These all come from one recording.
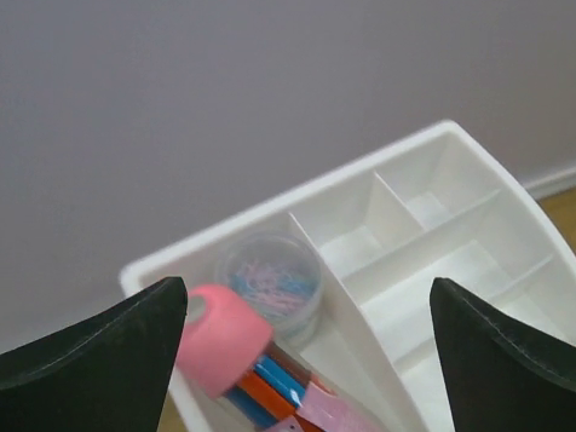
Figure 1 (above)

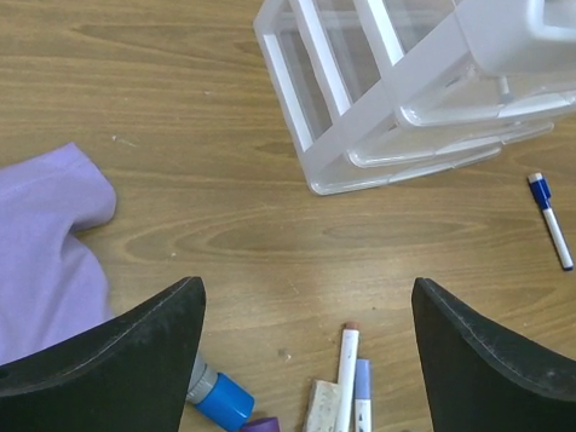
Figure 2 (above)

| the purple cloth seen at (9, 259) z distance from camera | 11 in |
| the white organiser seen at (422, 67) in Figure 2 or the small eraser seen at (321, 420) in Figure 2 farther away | the small eraser |
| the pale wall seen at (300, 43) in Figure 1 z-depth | 13 in |
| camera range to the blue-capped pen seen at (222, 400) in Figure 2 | 12 in |
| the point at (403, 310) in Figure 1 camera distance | 12 in |
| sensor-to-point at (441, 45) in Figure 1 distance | 15 in |
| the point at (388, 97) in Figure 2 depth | 11 in |
